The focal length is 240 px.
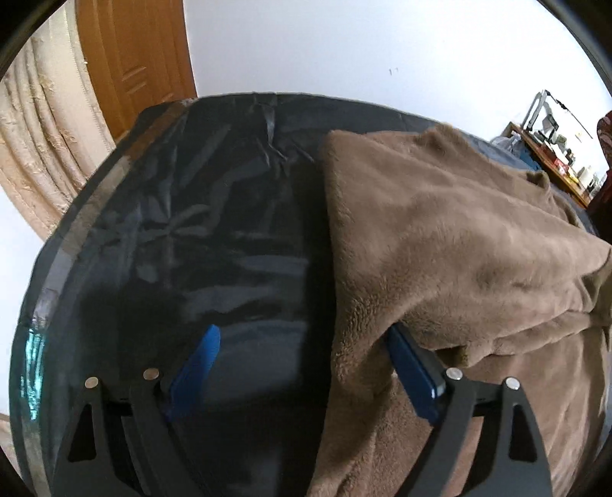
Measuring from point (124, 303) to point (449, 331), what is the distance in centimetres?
19.5

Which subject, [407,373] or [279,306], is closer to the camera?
[407,373]

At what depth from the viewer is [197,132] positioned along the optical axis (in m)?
0.232

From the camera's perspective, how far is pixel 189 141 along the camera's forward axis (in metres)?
0.221

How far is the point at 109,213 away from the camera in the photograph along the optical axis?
0.167 metres

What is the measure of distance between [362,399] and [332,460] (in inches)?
1.37

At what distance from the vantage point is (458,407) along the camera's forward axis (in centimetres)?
4.6

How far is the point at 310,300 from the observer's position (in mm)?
135

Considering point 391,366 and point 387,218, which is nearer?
point 391,366

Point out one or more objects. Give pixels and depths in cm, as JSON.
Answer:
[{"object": "dark sheet-covered table", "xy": [191, 229], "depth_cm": 15.7}]

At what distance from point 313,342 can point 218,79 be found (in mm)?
1629

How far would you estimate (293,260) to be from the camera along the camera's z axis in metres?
0.148

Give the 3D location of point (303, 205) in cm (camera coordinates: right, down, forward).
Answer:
(0.3, -4.0, 17.2)

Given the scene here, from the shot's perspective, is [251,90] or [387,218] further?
[251,90]

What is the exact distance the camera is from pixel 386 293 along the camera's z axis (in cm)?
10.3

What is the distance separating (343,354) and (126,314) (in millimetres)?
138

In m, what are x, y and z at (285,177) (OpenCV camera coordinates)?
(-0.012, -0.070, 0.189)

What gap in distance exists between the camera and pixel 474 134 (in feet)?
3.643
